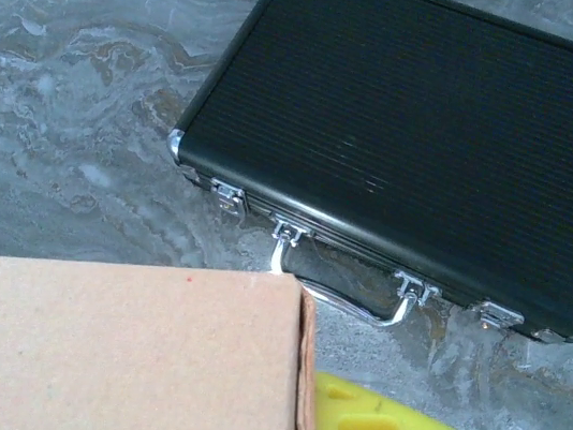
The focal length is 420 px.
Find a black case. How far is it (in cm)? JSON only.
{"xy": [426, 153], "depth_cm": 27.2}
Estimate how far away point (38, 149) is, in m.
0.357
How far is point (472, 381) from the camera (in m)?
0.289
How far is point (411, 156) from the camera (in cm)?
27.2
